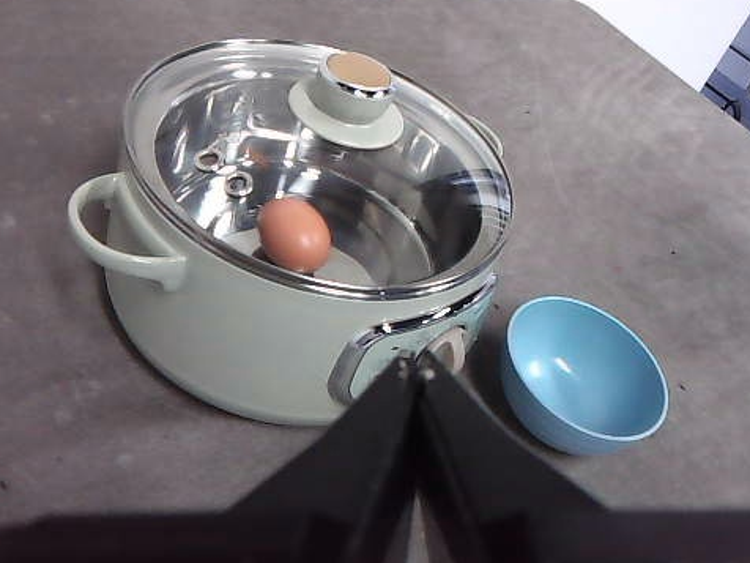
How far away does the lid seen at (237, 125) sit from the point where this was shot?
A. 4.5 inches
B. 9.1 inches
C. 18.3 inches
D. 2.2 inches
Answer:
C
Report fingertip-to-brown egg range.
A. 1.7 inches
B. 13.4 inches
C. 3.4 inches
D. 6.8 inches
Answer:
B
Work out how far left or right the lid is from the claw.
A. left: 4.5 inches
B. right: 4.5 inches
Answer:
A
